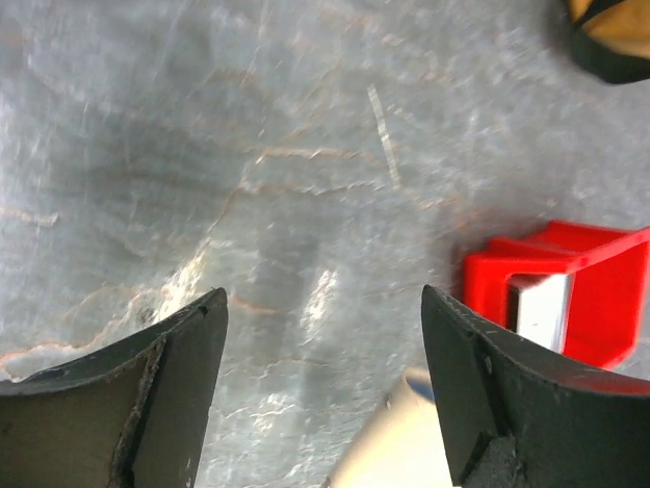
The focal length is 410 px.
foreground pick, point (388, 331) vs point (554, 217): point (388, 331)
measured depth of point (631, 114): 45 cm
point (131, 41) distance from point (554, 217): 39 cm
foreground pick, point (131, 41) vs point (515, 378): point (515, 378)
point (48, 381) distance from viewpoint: 6 cm
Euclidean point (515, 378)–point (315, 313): 19 cm
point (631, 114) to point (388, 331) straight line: 39 cm
